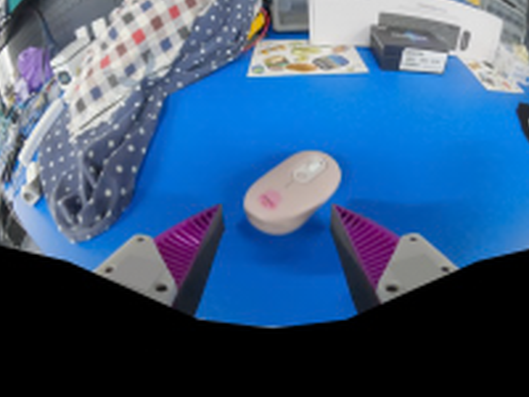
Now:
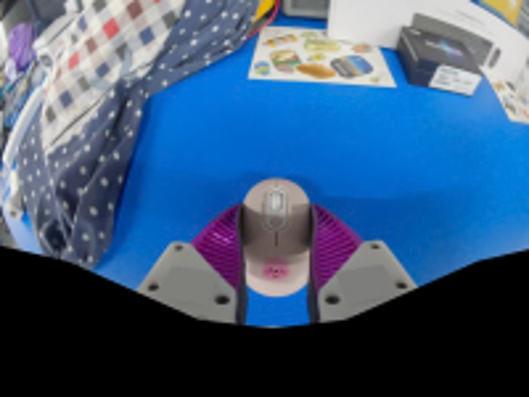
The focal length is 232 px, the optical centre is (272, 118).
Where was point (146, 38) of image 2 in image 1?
[166, 46]
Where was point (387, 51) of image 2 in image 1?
[362, 49]
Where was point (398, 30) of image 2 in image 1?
[368, 30]
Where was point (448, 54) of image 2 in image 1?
[412, 40]
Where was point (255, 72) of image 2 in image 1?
[252, 72]
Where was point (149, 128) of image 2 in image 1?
[167, 118]
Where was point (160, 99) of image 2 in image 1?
[175, 97]
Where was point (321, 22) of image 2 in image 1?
[305, 34]
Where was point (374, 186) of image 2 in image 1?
[353, 138]
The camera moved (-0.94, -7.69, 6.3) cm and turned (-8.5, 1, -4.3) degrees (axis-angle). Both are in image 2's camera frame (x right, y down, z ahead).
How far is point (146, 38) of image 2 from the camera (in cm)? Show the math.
Match in image 1: (166, 46)
Lens distortion: too large to triangulate
Estimated depth ~ 24.8 cm
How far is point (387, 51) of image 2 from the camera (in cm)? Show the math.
Match in image 1: (362, 49)
Lens distortion: too large to triangulate
Estimated depth ~ 35.9 cm
